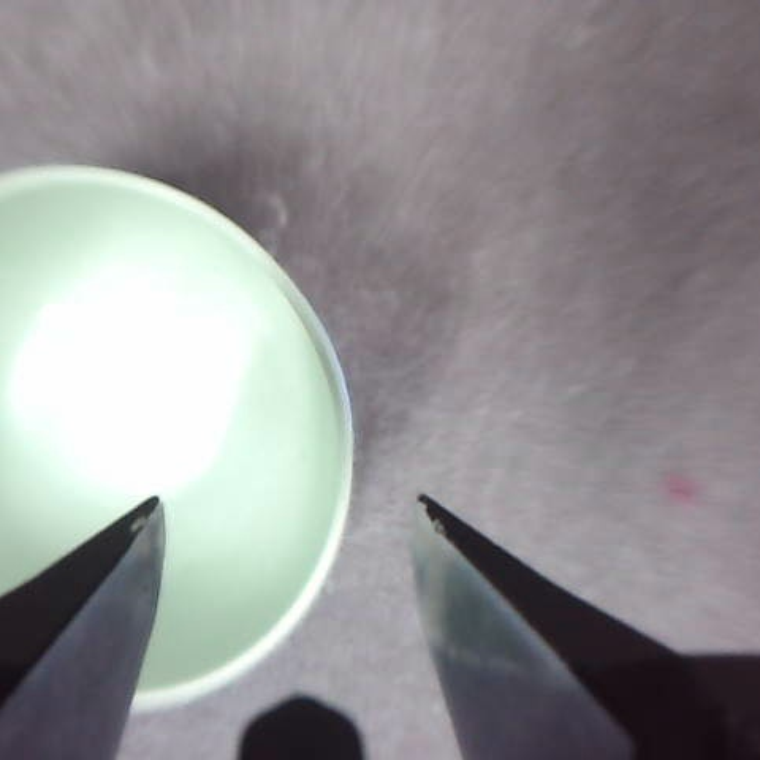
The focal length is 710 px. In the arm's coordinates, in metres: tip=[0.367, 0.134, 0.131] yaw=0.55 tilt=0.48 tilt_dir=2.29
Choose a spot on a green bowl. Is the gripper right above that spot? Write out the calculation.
Green bowl: at (72, 347)
Where the gripper would land: (305, 494)
Error right in the picture ≈ -0.077 m
Error up in the picture ≈ 0.044 m
Picture right, in the arm's axes = (cos(yaw), sin(yaw)) = (cos(0.55), sin(0.55)) = (0.853, 0.523)
Picture up, in the arm's axes = (-sin(yaw), cos(yaw)) = (-0.523, 0.853)
Move = error right * picture right + error up * picture up = -0.077 * (0.853, 0.523) + 0.044 * (-0.523, 0.853) = (-0.089, -0.003) m
New position = tip + move = (0.367, 0.134) + (-0.089, -0.003) = (0.278, 0.131) m
Length of the move = sqrt((-0.089)^2 + (-0.003)^2) = 0.089 m
Lined up (within 0.02 m)? 0.089 >= 0.02, so no
